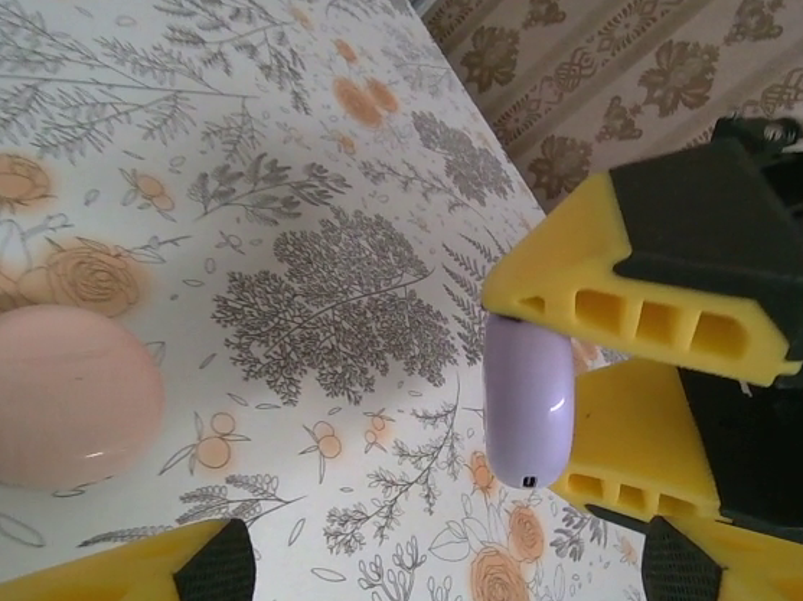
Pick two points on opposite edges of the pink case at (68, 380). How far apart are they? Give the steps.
Physical size ~ 4.7 cm
Endpoints: (68, 307), (68, 487)
Apparent size = 487 - 307 = 180 px
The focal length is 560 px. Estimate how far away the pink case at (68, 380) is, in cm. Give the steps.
Distance = focal length * physical size / apparent size = 560 * 4.7 / 180 = 14.6 cm
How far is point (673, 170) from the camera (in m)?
0.124
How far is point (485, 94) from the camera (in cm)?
61.9
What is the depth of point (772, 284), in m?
0.096
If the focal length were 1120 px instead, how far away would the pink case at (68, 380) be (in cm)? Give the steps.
Distance = focal length * physical size / apparent size = 1120 * 4.7 / 180 = 29.2 cm
